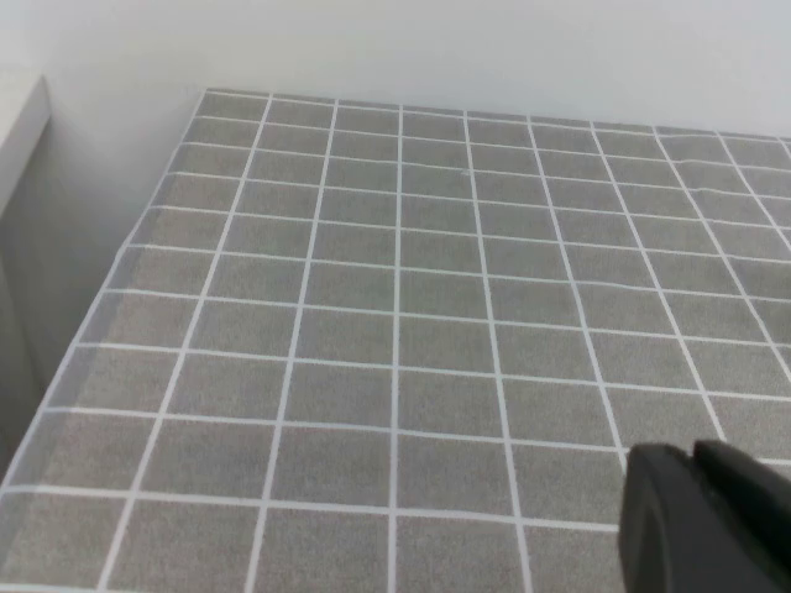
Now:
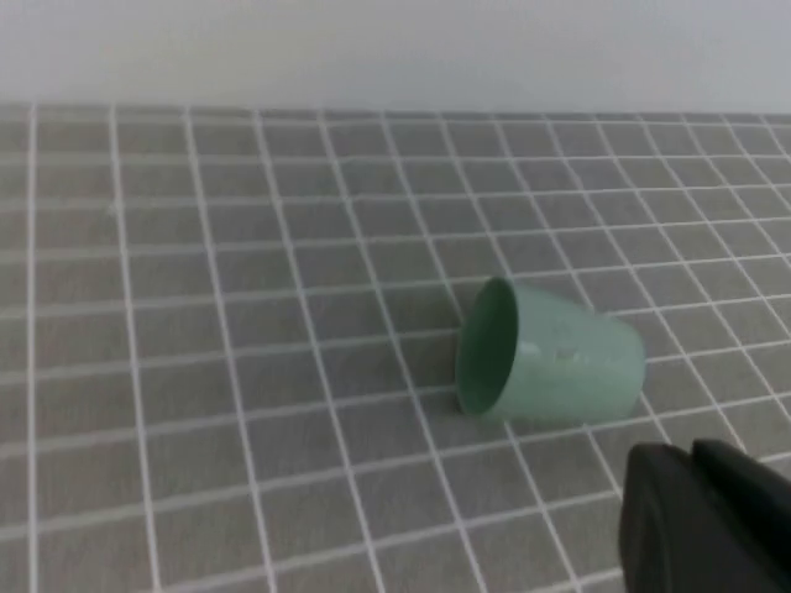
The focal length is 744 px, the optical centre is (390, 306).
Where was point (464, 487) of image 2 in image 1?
out of view
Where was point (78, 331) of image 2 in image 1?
[436, 248]
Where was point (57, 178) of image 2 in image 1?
[421, 151]
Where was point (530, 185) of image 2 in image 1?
out of view
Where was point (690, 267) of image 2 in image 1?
out of view
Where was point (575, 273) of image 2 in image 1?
out of view
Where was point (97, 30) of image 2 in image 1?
[474, 27]
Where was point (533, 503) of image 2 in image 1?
out of view
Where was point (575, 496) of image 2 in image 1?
out of view
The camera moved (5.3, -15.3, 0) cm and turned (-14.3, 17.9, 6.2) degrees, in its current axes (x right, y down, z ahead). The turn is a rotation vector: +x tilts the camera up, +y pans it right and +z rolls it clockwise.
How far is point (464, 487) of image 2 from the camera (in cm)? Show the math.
In image 1: out of view, so can't triangulate
Depth ≈ 39.6 cm
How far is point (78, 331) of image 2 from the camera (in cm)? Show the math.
In image 1: (436, 248)
Lens distortion: small
With the camera's turn undone = (436, 248) rotated by (14.3, -17.9, -6.2) degrees = (177, 55)
Disparity in y = 55 - 331 = -276 px
Pixels from centre = 55 - 306 = -251 px
Depth = (focal length · move down - pixels from centre · move ahead) / disparity = (744 · (-15.3) - (-251) · 0) / (-276) = (-11383.2 - 0) / (-276) = -11383.2 / (-276) = 41.2 cm
